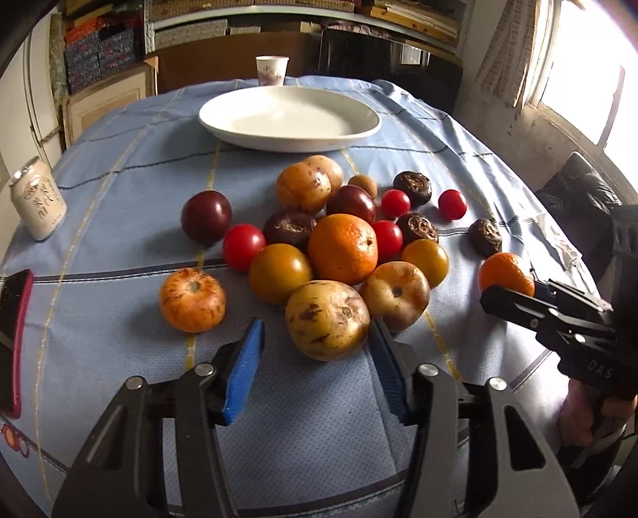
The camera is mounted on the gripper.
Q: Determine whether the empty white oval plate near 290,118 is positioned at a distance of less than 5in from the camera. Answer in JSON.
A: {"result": false}
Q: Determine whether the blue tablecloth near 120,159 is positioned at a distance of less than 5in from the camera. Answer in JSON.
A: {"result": false}
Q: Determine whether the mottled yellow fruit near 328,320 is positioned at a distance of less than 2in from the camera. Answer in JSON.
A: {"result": false}
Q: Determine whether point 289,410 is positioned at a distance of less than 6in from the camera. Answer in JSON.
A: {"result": true}
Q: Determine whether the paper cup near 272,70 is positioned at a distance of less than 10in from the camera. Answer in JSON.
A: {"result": false}
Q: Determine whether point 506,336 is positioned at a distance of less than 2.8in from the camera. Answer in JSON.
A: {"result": false}
